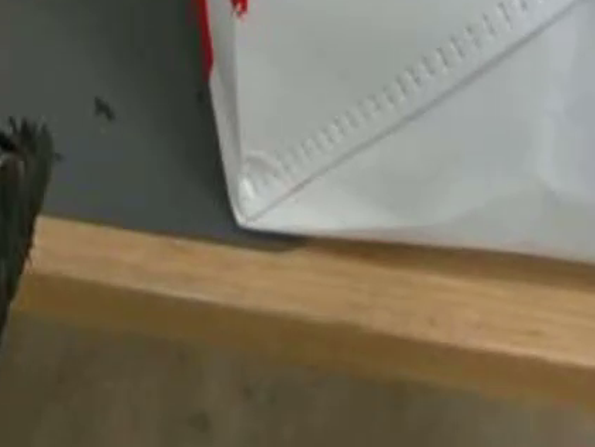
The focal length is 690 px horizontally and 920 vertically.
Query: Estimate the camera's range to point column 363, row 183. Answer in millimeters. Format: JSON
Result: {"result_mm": 237}
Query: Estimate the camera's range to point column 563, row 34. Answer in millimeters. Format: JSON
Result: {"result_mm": 190}
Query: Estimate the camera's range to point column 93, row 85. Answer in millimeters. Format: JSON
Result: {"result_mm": 312}
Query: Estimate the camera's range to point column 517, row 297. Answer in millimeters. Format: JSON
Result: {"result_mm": 247}
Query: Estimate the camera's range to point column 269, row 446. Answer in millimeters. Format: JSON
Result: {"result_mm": 1020}
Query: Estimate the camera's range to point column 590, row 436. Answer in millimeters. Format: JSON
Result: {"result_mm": 1058}
